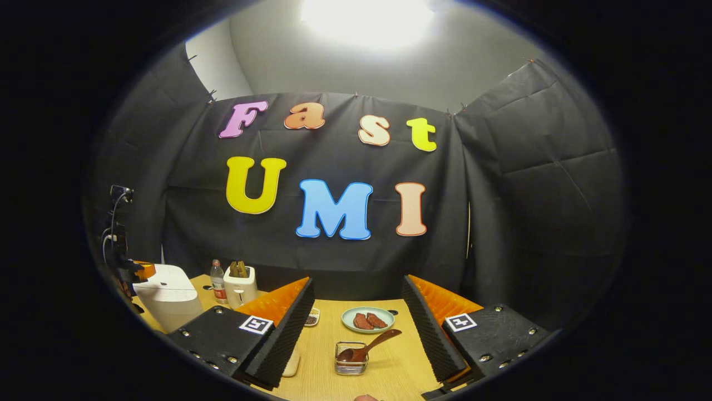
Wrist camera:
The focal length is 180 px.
Q1. Tell me the distance from the camera to the spot at pixel x=243, y=151. A rough figure will do. Don't use digits.
A1. Thirty-one inches

Q2. the spot at pixel x=357, y=141 further from lens than the spot at pixel x=366, y=335
True or false?
A2. True

Q3. Let me check the distance from the spot at pixel x=243, y=151 to the spot at pixel x=425, y=187. A rough figure will do. Don't use digits.
A3. Forty inches

Q4. depth from camera for the spot at pixel x=411, y=255
A rough figure will do. Don't use digits.
A4. Thirty-three inches

